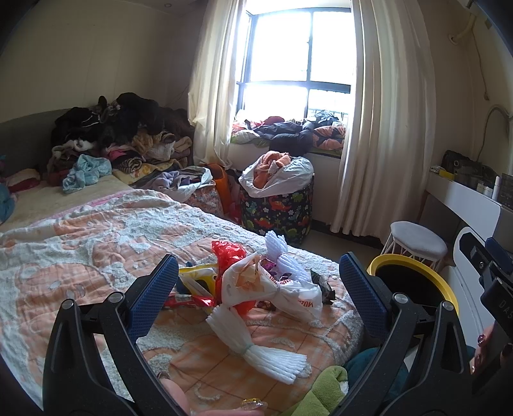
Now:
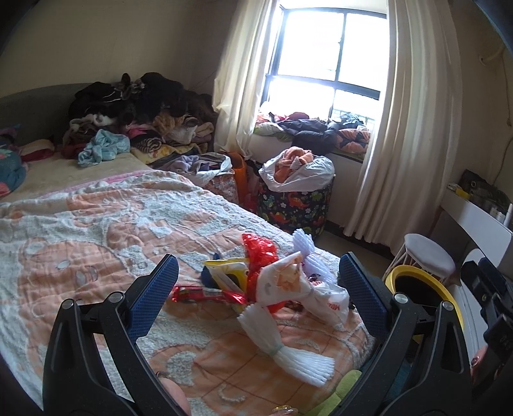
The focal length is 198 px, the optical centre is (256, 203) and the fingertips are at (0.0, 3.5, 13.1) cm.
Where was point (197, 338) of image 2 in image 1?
[173, 341]
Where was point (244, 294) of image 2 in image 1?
[213, 298]
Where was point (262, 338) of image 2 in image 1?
[230, 338]
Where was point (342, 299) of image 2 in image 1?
[315, 296]
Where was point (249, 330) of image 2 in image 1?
[218, 331]
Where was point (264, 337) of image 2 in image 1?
[233, 337]
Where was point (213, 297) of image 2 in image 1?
[184, 302]
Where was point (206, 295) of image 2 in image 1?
[178, 301]
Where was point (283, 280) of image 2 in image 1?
[244, 281]
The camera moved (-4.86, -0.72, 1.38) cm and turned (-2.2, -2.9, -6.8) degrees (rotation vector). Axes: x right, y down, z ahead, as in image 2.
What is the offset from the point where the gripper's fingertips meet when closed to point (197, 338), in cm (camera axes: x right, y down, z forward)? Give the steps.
In image 1: (173, 341)
Lens distortion: too large to triangulate
Depth by eye ≈ 20.7 cm
Right of the camera ≈ -7.7 cm
Down from the camera ≈ 17.7 cm
From the fingertips = (right, down, depth) − fingertips = (-7.7, 17.7, 20.7) − (0.0, 3.5, 13.1) = (-7.7, 14.2, 7.6) cm
Would closing now pinch that exact spot? no
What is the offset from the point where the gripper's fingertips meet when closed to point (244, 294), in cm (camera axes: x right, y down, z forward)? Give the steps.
In image 1: (213, 298)
Lens distortion: too large to triangulate
Depth by eye ≈ 26.4 cm
Right of the camera ≈ -1.7 cm
Down from the camera ≈ 13.2 cm
From the fingertips = (right, down, depth) − fingertips = (-1.7, 13.2, 26.4) − (0.0, 3.5, 13.1) = (-1.7, 9.7, 13.3) cm
Would closing now pinch that exact spot? no
